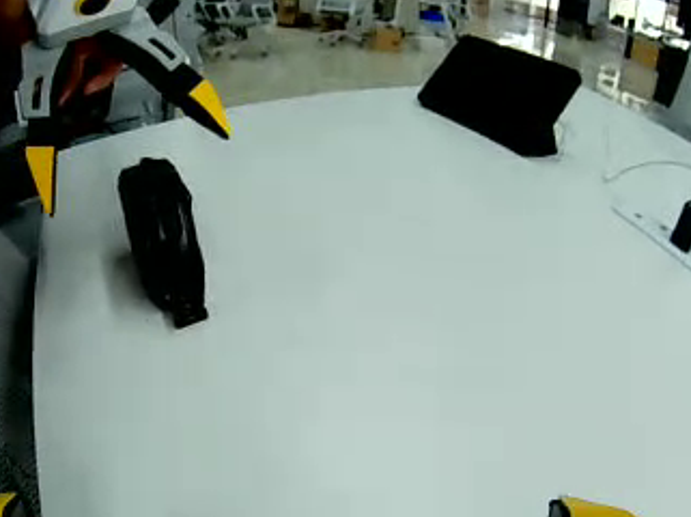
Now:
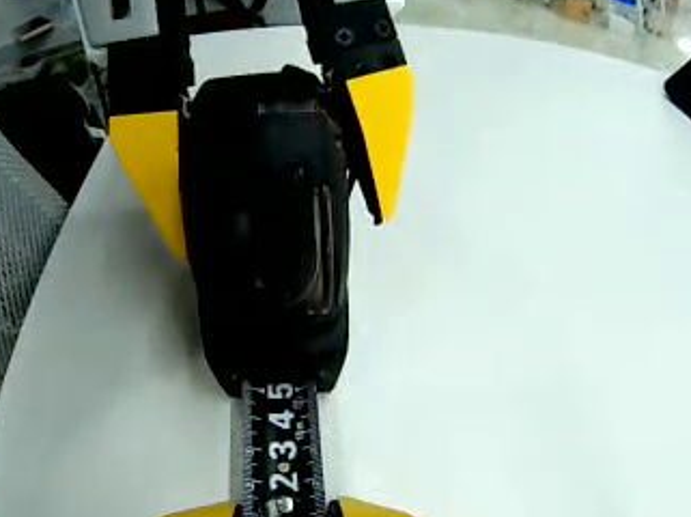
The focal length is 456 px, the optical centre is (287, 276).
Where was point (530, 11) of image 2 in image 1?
[343, 54]
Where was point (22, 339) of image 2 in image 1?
[43, 319]
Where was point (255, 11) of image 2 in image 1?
[102, 114]
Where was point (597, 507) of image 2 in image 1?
[364, 307]
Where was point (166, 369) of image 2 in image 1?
[131, 306]
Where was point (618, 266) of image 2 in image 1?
[362, 209]
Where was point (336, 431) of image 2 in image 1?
[221, 305]
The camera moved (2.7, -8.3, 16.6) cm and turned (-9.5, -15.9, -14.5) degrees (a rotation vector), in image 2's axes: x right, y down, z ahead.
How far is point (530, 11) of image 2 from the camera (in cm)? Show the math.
Match in image 1: (343, 54)
Lens distortion: too large to triangulate
Depth ≈ 283.9 cm
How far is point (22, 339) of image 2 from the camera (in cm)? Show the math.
Match in image 1: (43, 319)
Lens distortion: too large to triangulate
Depth ≈ 17.2 cm
